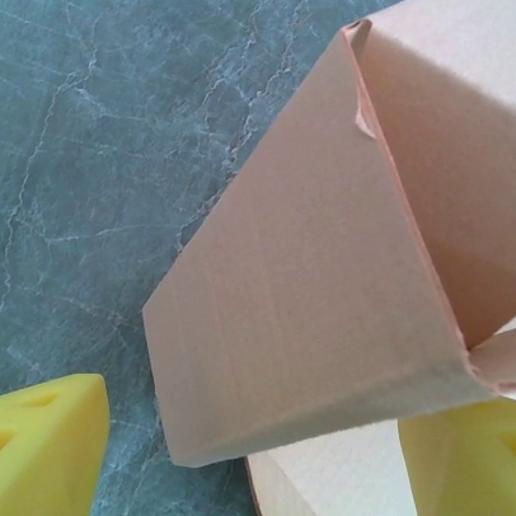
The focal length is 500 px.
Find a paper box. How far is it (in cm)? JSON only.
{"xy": [463, 146], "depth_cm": 7.1}
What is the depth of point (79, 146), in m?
0.164
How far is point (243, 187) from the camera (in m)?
0.093
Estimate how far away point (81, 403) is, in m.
0.081
